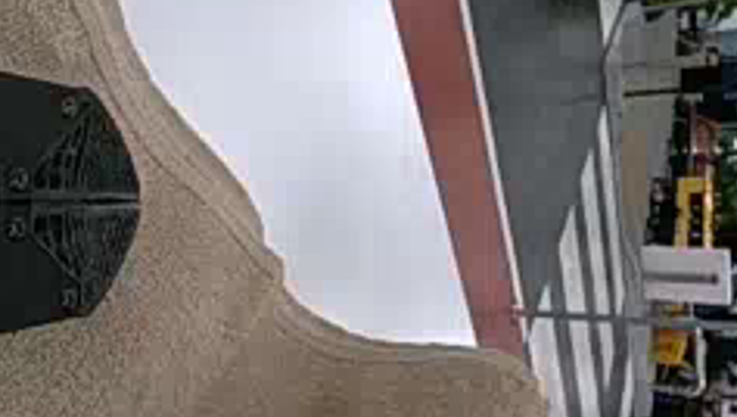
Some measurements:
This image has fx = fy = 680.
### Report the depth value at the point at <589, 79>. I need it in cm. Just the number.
576.6

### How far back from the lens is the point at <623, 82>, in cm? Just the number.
680.7

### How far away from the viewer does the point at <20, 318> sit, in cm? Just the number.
14.3

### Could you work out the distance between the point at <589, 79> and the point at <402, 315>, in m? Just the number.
5.726

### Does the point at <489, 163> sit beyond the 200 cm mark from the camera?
Yes

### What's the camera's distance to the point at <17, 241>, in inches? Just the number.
5.6

